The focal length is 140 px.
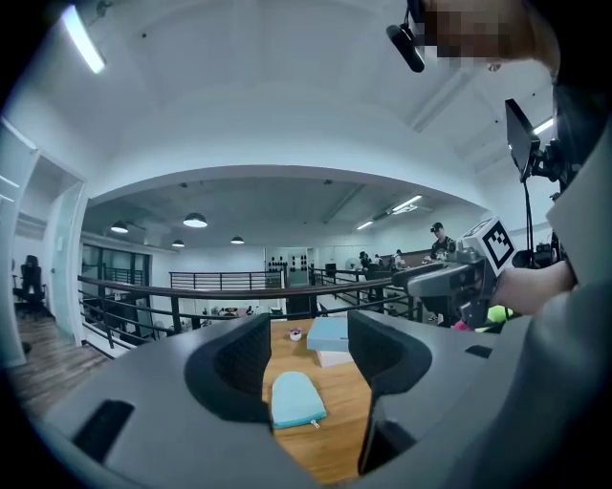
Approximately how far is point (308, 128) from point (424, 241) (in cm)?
519.4

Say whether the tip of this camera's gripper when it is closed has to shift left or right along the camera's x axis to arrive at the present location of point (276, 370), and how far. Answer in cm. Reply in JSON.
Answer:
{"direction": "left", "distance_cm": 13.1}

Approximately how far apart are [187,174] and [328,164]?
56.84 inches

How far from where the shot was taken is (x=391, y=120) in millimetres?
1732

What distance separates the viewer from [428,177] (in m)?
1.641

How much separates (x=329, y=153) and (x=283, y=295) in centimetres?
147.0

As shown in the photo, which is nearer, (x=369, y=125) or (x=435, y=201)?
(x=369, y=125)

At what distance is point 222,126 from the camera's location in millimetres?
1229

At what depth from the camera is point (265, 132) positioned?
4.241 ft

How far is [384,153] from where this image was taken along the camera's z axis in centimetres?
153.9

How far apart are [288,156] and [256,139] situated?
1.310ft

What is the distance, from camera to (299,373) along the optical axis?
1.255 ft

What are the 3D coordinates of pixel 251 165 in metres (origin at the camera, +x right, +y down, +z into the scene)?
(-0.525, -0.729, 1.211)

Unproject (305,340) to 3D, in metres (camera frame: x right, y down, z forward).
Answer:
(-0.009, 0.548, 0.722)

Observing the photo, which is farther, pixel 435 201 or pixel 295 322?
pixel 435 201

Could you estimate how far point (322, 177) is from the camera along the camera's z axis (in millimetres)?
1478

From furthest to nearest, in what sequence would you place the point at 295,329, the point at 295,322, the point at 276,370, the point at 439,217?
the point at 439,217, the point at 295,322, the point at 295,329, the point at 276,370

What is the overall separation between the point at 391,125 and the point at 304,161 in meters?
1.773

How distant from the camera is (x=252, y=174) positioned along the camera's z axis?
1337 millimetres

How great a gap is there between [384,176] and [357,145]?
0.491 metres

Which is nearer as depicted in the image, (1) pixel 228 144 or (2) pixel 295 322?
(2) pixel 295 322

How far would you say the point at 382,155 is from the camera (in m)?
1.520

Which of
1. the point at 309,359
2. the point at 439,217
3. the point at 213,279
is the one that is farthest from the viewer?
the point at 213,279

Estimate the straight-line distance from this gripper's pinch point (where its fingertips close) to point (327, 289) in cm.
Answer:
116.3

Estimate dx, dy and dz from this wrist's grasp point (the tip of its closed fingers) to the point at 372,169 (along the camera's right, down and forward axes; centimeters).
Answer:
(72.3, -88.1, 132.6)

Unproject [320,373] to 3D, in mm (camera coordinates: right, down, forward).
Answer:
(53, 507, 444)

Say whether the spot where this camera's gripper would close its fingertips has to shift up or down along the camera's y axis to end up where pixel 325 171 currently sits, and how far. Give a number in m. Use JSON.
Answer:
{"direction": "up", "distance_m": 0.787}
